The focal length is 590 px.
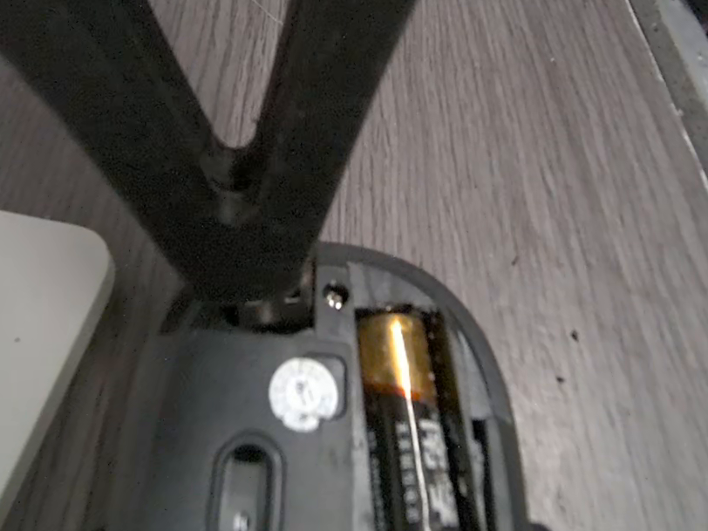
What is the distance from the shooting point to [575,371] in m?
0.127

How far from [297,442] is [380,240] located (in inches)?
2.58

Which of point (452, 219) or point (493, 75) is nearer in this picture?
point (452, 219)

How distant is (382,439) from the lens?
8.3 centimetres

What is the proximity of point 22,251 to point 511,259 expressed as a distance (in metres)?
0.109

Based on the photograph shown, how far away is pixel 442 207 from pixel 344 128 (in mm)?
85

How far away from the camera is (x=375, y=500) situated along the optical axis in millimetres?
80

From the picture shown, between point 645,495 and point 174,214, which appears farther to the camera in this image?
point 645,495

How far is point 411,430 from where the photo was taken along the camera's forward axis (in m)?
0.084

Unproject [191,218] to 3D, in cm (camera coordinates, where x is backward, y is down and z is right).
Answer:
(-7.1, -0.6, -2.0)

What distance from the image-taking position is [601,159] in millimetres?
159

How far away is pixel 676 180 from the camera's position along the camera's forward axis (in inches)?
6.22

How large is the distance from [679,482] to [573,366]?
26 millimetres

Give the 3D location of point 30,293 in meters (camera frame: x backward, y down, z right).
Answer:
(-0.116, 0.005, -0.067)

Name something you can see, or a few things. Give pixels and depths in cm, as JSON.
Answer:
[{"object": "battery", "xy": [413, 452], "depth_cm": 8.2}, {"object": "round silver sticker", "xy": [304, 393], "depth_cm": 8.4}]

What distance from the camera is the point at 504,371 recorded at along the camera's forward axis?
0.410 feet

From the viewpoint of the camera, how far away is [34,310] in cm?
11.4

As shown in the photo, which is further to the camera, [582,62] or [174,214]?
[582,62]
